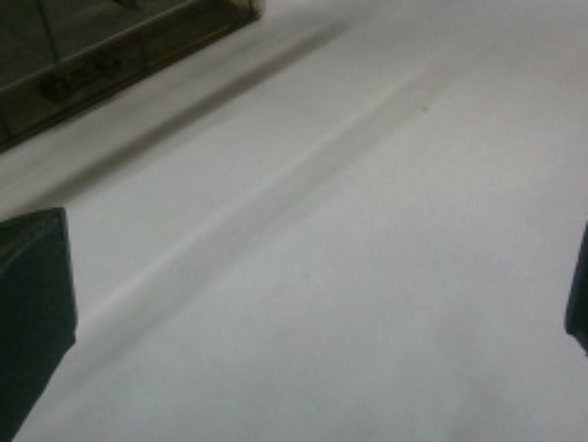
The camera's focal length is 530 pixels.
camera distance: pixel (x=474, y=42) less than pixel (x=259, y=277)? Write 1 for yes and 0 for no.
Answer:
0
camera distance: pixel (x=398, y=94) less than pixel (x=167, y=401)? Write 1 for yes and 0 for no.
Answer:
0
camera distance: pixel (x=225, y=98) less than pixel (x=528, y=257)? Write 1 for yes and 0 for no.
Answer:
0
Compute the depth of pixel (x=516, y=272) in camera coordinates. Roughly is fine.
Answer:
approximately 181 millimeters
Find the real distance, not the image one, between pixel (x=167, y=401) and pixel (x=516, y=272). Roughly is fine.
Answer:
approximately 119 millimeters
